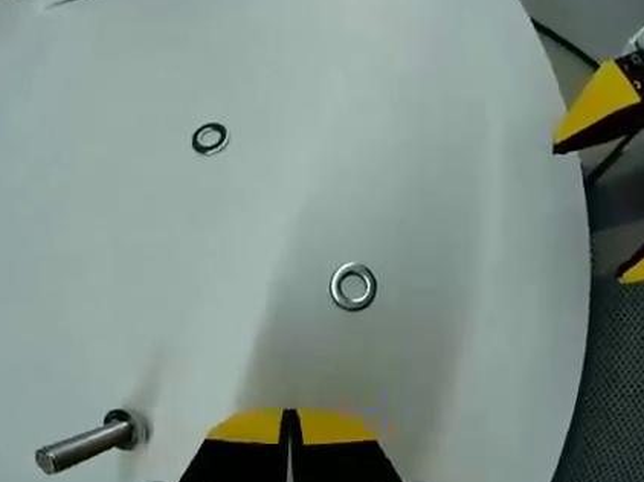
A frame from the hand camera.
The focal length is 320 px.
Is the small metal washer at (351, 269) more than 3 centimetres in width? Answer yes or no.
No
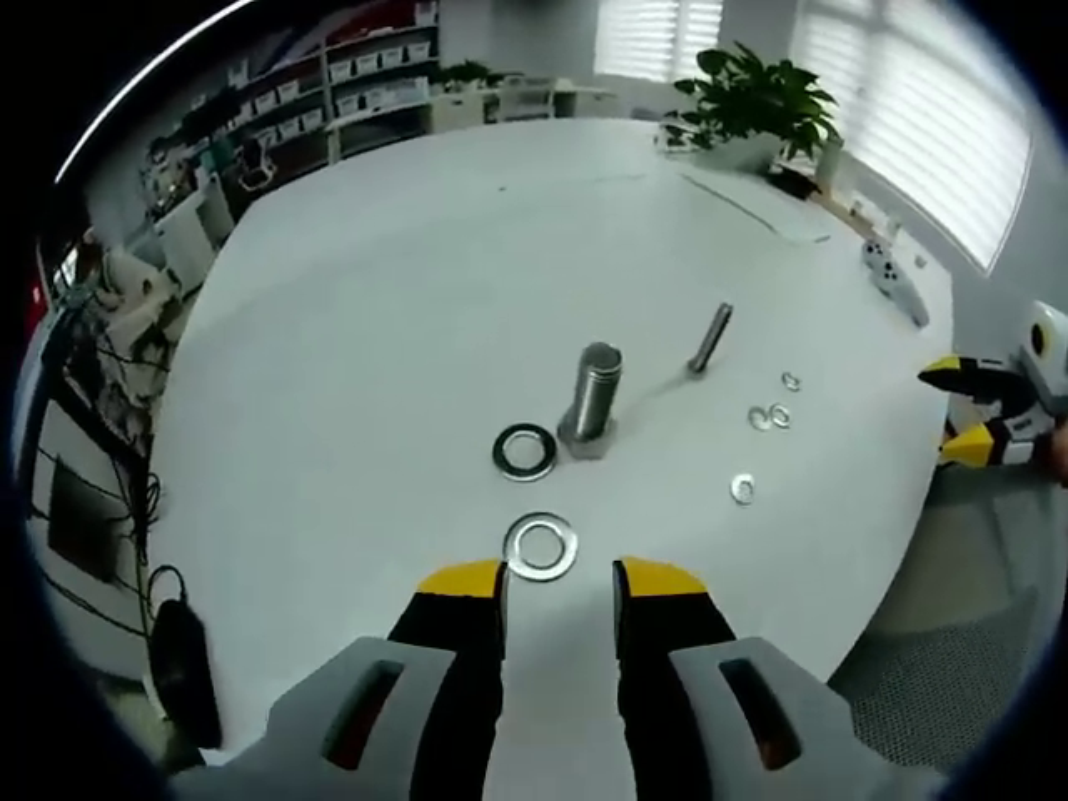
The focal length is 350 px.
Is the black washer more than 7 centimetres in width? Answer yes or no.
No
